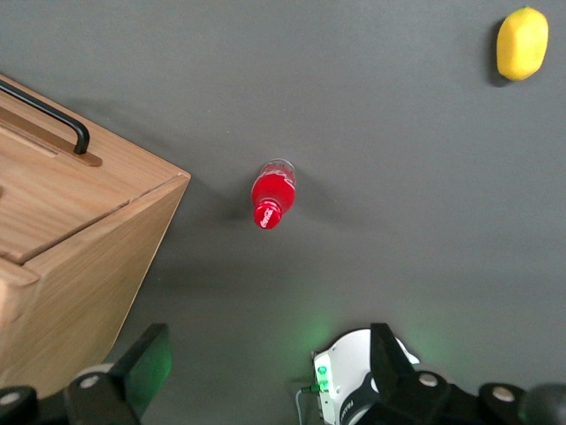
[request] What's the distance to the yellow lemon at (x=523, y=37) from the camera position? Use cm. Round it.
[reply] The camera is 41 cm from the yellow lemon at (x=523, y=37).
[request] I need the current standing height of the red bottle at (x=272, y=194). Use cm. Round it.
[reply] It's 18 cm tall.
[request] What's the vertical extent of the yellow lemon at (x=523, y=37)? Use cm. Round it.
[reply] I'd say 5 cm.
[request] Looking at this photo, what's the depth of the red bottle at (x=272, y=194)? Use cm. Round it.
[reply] Roughly 37 cm from the viewpoint.
